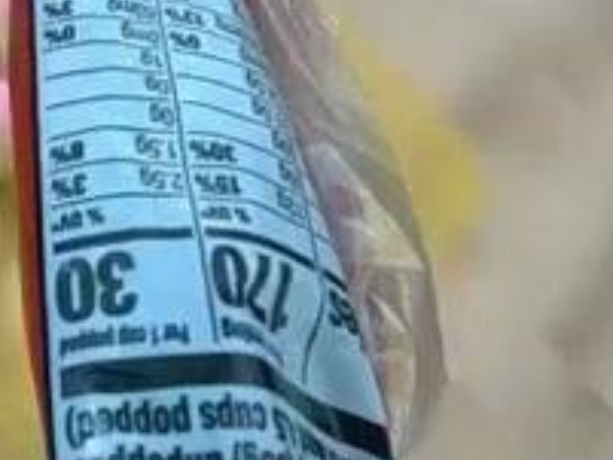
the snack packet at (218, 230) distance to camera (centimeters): 8.5
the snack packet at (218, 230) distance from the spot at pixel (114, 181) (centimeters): 1.0
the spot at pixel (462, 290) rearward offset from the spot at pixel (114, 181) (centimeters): 33.3
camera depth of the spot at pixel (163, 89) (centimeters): 9.3
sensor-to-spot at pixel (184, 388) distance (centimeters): 7.6
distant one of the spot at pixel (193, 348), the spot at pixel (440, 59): spot at pixel (440, 59)
